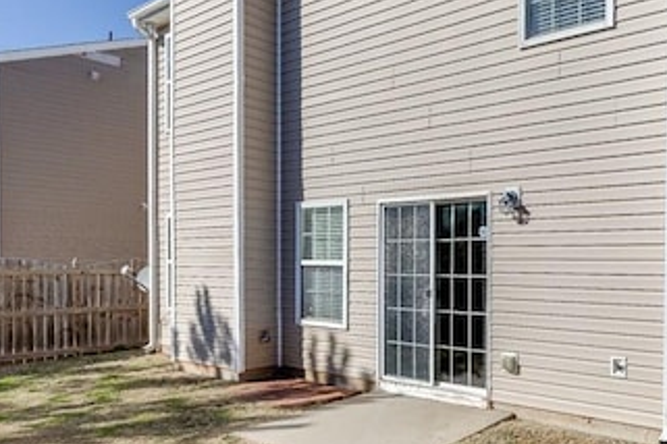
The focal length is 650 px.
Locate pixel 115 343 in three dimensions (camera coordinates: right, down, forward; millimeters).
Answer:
(-3589, 2104, 11945)

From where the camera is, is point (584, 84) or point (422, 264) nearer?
point (584, 84)

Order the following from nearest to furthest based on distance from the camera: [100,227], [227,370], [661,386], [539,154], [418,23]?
[661,386] → [539,154] → [418,23] → [227,370] → [100,227]

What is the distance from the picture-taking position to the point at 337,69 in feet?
26.8

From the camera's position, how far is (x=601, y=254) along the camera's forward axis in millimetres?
5382

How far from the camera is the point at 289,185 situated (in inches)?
345

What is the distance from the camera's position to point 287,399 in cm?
737

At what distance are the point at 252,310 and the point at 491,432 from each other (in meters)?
3.96

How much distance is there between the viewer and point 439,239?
678cm

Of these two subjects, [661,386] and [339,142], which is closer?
[661,386]

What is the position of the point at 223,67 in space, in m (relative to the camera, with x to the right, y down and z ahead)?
(-1.33, -1.97, 9.06)

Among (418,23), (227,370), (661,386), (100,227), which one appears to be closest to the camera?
(661,386)

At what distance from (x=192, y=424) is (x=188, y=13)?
5826 mm

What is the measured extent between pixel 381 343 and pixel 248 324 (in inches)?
78.9

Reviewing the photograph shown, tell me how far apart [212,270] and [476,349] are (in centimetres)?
410

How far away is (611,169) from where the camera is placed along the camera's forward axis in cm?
537

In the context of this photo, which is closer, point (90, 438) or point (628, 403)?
point (628, 403)

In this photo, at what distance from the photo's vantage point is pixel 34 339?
11079 mm

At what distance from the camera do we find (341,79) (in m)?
8.09

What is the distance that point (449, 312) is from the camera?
262 inches

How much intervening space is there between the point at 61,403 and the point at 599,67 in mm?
6618

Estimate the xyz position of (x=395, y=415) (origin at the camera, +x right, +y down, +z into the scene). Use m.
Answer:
(0.62, 1.90, 6.28)

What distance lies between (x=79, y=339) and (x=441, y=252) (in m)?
7.22
